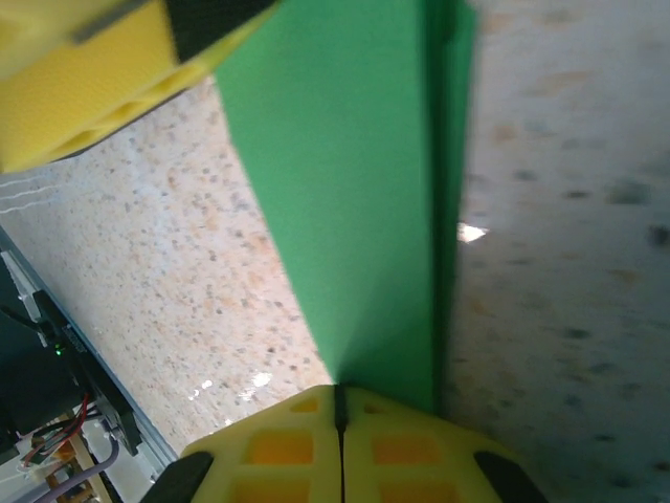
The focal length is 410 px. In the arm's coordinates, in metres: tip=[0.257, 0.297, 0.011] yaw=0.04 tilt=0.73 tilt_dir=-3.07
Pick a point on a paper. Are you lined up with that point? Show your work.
Paper: pixel (345, 190)
Where the gripper would land if it went straight down: (358, 394)
Error right in the picture ≈ 0.001 m
Error up in the picture ≈ 0.051 m
Picture right, in the arm's axes = (cos(yaw), sin(yaw)) = (cos(0.04), sin(0.04)) = (0.999, 0.040)
Picture up, in the arm's axes = (-sin(yaw), cos(yaw)) = (-0.040, 0.999)
Move = error right × picture right + error up × picture up = 0.001 × (0.999, 0.040) + 0.051 × (-0.040, 0.999) = (-0.001, 0.051) m
New position = tip + move = (0.257, 0.297) + (-0.001, 0.051) = (0.256, 0.348) m
Length of the move = √((-0.001)² + 0.051²) = 0.051 m
Lined up (within 0.02 m)? 0.051 ≥ 0.02, so no
